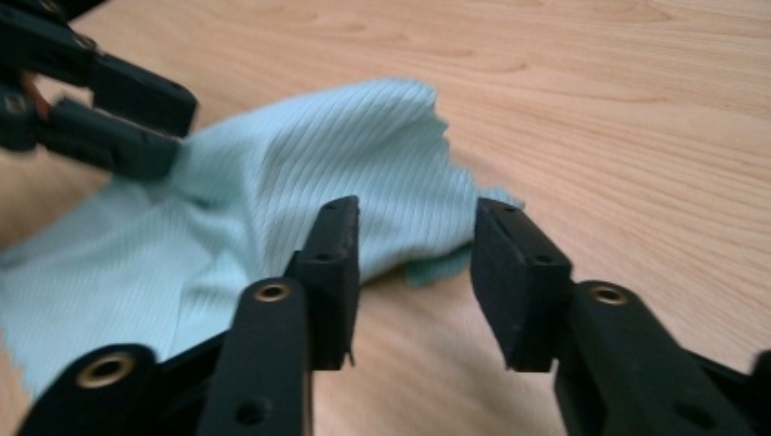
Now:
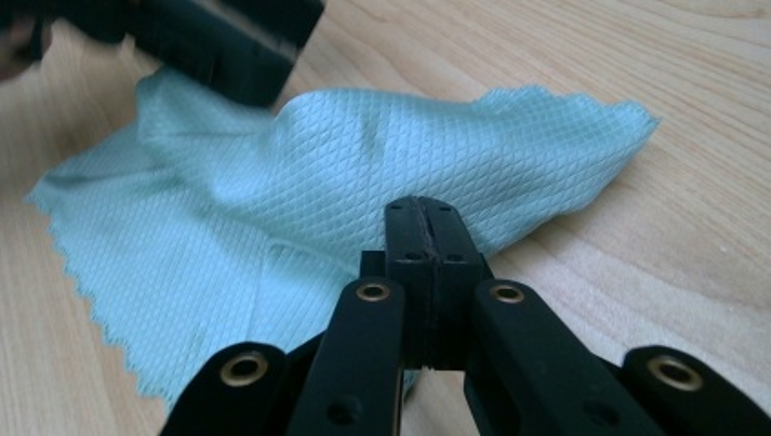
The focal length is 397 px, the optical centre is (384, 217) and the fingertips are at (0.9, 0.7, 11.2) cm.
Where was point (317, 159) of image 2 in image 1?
[213, 216]
